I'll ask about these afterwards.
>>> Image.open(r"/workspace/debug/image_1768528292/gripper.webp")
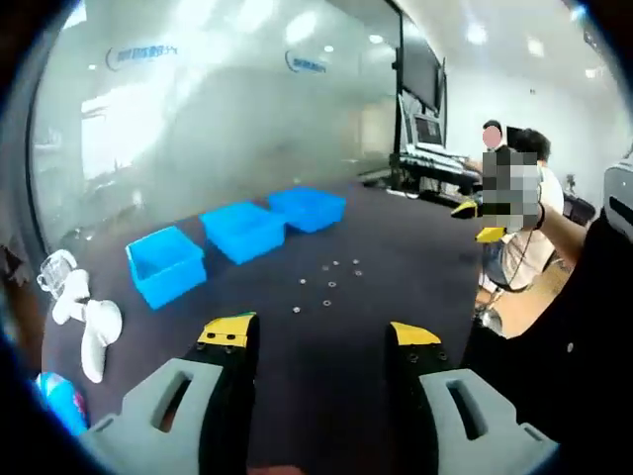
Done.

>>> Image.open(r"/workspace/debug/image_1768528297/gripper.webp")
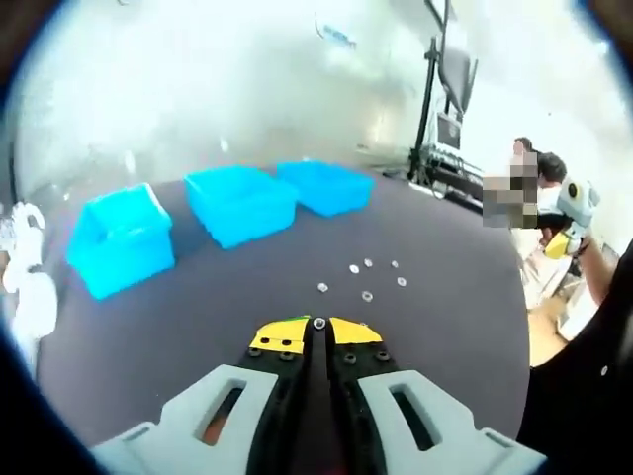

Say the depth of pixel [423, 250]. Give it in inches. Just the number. 10.9
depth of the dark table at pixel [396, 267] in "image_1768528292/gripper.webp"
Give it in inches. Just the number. 13.0
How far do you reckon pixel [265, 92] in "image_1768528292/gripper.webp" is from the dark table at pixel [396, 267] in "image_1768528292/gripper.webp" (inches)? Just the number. 27.0
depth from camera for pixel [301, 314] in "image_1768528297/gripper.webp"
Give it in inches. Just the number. 6.3
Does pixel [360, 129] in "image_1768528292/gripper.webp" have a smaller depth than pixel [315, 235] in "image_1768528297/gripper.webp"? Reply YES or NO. NO.
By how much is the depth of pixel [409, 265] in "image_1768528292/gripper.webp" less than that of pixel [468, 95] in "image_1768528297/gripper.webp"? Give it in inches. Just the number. 17.6
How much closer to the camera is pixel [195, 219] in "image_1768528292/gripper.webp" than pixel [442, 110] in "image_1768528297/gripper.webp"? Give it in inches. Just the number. 21.9
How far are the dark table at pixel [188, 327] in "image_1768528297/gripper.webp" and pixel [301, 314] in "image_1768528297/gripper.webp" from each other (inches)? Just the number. 3.7
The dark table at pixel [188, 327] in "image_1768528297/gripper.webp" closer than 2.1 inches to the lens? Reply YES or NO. NO.
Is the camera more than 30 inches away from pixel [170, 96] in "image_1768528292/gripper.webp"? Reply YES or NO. NO.
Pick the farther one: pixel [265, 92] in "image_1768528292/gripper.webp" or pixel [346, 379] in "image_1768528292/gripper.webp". pixel [265, 92] in "image_1768528292/gripper.webp"
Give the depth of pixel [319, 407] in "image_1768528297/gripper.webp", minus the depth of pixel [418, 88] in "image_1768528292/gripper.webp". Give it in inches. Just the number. -22.9
